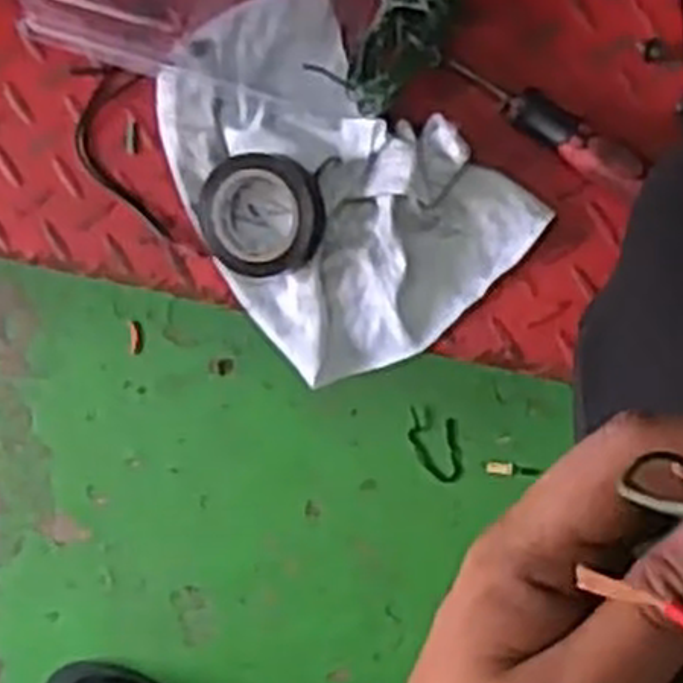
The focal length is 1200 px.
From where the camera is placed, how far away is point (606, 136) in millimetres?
571

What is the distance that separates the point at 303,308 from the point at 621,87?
0.191 m

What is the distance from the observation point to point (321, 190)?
0.616 meters

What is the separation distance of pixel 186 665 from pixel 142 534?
92mm

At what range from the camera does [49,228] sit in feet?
2.169

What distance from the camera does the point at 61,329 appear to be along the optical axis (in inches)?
32.28

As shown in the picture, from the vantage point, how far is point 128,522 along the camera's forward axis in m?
0.805

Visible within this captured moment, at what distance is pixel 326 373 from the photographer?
0.624 metres

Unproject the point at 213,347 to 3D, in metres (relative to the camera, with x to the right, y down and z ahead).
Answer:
(-0.081, 0.006, 0.791)

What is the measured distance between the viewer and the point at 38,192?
66.4 cm

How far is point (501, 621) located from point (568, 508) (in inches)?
1.20

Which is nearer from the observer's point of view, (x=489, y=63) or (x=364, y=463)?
(x=489, y=63)

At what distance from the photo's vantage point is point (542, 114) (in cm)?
58.7

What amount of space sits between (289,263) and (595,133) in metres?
0.161

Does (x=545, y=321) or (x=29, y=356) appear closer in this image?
(x=545, y=321)

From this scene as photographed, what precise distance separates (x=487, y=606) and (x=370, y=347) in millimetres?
352

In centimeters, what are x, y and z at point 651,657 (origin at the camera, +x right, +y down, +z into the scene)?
(6.9, 7.0, 25.7)

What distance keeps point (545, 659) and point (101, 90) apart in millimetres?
475

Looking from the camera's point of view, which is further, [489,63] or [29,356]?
[29,356]

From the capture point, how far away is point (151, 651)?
0.791 metres

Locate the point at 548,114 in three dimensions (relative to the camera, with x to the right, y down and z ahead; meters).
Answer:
(0.100, -0.107, 0.587)
